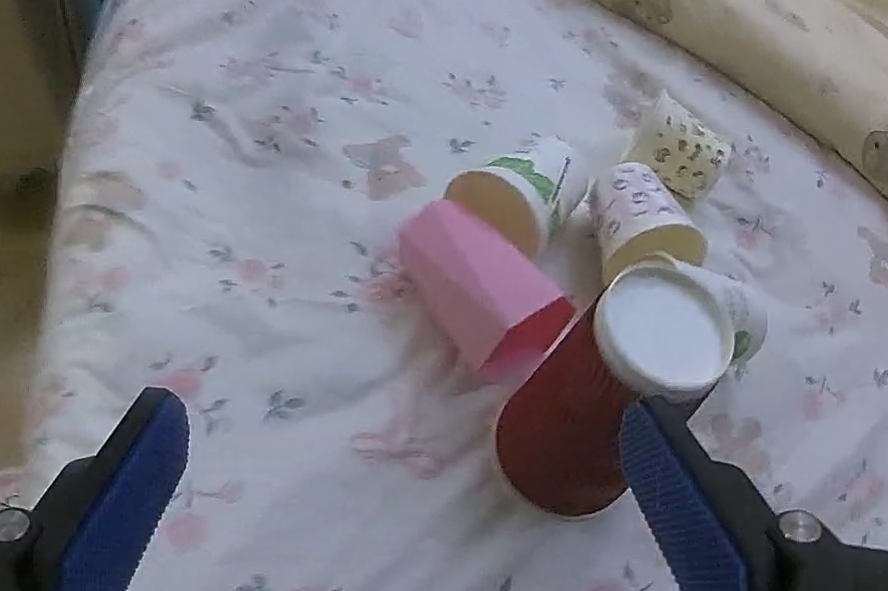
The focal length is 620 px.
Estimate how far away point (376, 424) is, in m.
0.31
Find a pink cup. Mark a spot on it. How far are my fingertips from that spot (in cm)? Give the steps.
Where the fingertips would meet: at (400, 395), depth ~ 13.1 cm
Pink cup: at (479, 293), depth ~ 31.0 cm
Forward = object depth - fingertip depth = 31.0 - 13.1 = 17.9 cm
Right of the fingertips ~ 4.0 cm
Down from the fingertips ~ -0.6 cm
Distance = sqrt(forward**2 + right**2 + down**2) = sqrt(17.9**2 + 4.0**2 + (-0.6)**2) = 18.4 cm
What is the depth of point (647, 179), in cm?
37.2
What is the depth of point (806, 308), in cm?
38.2
